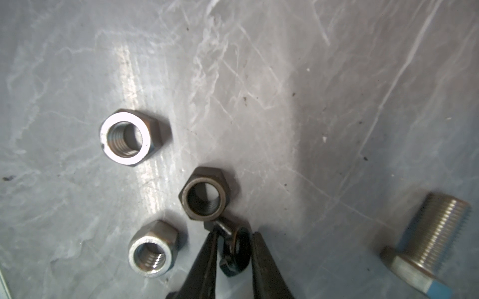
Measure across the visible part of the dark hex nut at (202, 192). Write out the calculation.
Actual size ≈ 2.3 cm
Edges: (186, 182), (225, 206)
Apparent size = √((225 − 186)² + (206 − 182)²) = 46 px
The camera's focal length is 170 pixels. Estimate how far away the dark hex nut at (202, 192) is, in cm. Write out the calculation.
Depth = focal length × actual size / apparent size = 170 × 2.3 / 46 = 8.5 cm
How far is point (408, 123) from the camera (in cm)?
9.4
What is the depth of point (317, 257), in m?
0.10
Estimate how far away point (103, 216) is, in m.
0.10
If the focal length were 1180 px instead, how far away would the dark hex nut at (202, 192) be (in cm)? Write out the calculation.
Depth = focal length × actual size / apparent size = 1180 × 2.3 / 46 = 59.0 cm
